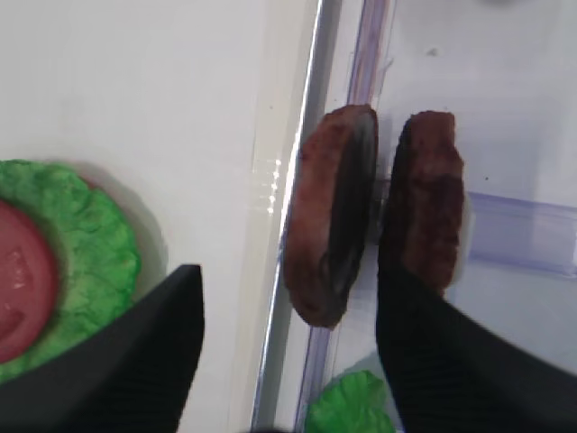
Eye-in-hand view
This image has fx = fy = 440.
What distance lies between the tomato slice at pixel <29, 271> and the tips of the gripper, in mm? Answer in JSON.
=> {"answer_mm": 159}
